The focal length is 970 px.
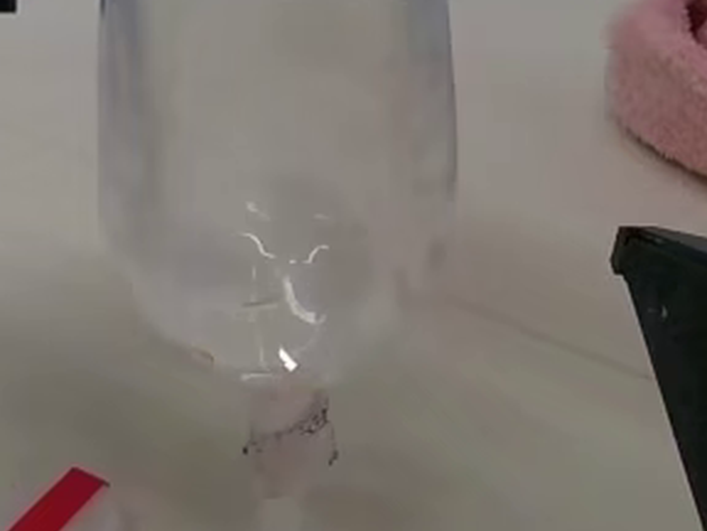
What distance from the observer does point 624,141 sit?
45.1 cm

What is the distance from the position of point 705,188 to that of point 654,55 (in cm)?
6.3

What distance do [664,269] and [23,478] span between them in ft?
0.721

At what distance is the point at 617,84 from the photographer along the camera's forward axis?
17.33 inches

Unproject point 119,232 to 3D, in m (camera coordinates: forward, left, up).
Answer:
(0.179, 0.044, 0.006)

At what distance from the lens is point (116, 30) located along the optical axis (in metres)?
0.157

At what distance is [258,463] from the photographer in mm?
215

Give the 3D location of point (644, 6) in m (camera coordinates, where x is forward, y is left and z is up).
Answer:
(0.395, -0.113, 0.103)

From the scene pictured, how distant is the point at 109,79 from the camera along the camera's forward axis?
16.4cm

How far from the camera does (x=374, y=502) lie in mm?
276

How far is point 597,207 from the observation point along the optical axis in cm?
40.7

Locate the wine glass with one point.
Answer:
(278,170)

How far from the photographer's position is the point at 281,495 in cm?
22.1
